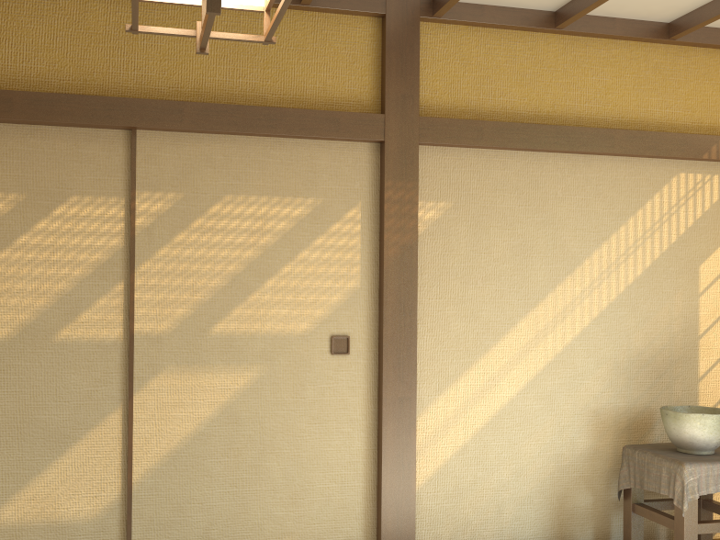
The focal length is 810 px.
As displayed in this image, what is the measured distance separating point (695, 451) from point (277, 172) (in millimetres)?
2614

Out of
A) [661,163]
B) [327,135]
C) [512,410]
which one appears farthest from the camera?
[661,163]

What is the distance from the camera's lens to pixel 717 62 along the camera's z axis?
16.3 ft

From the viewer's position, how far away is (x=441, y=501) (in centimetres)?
441

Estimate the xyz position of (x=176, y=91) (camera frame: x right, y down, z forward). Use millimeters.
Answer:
(-925, -900, 4099)

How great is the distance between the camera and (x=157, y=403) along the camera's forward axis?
4.03 m

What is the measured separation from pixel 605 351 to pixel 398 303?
130 centimetres

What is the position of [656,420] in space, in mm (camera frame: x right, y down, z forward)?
(1717, 873, 4779)

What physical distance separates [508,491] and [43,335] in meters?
2.61

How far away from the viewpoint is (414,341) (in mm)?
4318

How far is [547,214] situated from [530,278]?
377 mm

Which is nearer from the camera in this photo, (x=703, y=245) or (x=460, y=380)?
(x=460, y=380)

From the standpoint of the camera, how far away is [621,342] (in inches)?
186

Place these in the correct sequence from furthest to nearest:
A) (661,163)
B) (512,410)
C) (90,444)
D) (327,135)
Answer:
(661,163)
(512,410)
(327,135)
(90,444)

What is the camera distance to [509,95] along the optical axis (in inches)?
181

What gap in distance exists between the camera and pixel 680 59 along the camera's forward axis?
4891mm

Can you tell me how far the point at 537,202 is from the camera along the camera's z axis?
462cm

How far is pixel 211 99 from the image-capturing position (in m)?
4.14

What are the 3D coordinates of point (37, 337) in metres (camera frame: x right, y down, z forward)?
(-1.58, 0.33, 3.91)

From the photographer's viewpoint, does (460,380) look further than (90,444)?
Yes

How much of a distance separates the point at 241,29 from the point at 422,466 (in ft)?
8.18

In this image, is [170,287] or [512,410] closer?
[170,287]

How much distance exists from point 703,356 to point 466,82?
7.03 ft
